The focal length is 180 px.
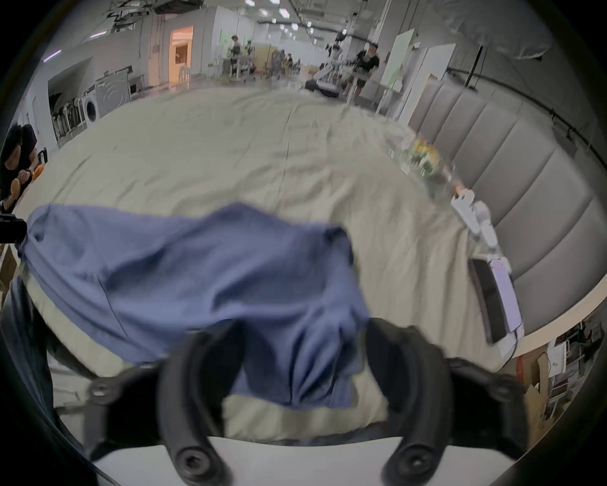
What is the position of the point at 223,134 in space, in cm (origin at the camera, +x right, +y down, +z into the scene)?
(-17.4, -23.4, 32.6)

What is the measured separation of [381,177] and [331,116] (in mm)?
374

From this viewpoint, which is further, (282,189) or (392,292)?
(282,189)

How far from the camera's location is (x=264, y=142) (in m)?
0.33

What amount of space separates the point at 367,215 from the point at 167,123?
1.826 feet

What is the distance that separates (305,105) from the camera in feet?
1.89

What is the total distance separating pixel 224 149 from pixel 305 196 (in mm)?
186

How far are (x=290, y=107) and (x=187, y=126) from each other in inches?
14.02

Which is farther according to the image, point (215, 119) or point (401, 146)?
point (401, 146)

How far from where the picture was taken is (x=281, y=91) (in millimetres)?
710

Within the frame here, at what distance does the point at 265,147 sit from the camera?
0.32 m

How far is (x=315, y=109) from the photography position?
560mm

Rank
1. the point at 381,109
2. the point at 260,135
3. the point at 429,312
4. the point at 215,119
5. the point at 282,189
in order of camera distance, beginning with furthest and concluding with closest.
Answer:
the point at 381,109, the point at 215,119, the point at 260,135, the point at 282,189, the point at 429,312

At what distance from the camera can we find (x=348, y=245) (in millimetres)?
203

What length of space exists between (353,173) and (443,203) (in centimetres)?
24.5

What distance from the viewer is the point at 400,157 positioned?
41.5 centimetres

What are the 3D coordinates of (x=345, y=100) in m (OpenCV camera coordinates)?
(0.884, -3.047, 3.088)

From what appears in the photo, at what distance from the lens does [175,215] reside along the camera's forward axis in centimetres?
19.0

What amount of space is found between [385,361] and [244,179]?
0.26m

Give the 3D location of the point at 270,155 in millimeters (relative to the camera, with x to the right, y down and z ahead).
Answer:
(-59, -156, 300)

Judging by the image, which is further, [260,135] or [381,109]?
[381,109]

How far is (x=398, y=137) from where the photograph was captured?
55.9 centimetres

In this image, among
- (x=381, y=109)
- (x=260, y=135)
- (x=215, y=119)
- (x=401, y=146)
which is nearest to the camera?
(x=260, y=135)
